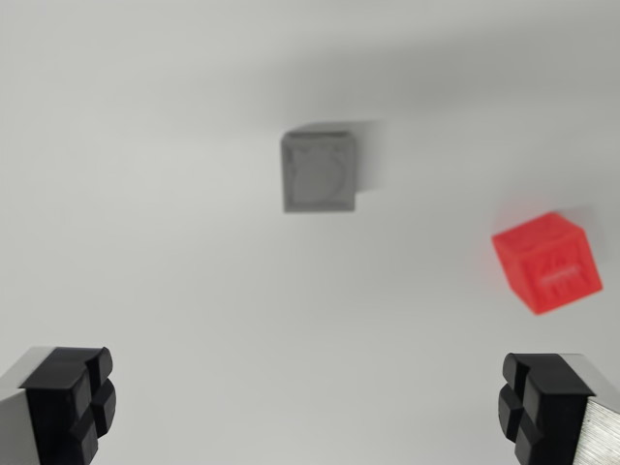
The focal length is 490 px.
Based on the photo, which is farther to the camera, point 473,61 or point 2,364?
point 2,364

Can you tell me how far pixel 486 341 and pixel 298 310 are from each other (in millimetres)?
175

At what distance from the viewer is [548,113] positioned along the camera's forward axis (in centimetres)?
39.3

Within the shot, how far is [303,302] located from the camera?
0.444m

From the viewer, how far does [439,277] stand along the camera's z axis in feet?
1.428

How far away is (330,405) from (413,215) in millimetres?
202

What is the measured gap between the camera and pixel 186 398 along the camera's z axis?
475mm

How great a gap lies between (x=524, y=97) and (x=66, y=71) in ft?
1.190

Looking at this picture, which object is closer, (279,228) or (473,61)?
(473,61)

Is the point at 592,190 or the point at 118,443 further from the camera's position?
the point at 118,443

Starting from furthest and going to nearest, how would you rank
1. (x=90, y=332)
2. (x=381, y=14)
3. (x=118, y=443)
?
(x=118, y=443)
(x=90, y=332)
(x=381, y=14)

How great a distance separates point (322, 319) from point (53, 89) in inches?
11.57

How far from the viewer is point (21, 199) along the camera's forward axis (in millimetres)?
421

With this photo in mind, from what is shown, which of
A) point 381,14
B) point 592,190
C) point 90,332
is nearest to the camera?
point 381,14

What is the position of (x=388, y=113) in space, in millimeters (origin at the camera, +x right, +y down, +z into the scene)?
(57, -97, 396)

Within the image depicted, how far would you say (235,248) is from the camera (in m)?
0.430

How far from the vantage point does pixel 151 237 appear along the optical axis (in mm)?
429

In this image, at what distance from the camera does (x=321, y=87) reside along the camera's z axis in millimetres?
391

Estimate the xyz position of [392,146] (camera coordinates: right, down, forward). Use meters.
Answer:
(0.061, -0.072, 0.403)

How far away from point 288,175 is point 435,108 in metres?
0.134

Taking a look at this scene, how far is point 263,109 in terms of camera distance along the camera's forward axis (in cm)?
39.7

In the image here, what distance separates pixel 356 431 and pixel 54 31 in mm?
438

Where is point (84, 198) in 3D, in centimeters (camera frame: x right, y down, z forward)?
(-19.8, -3.1, 42.0)
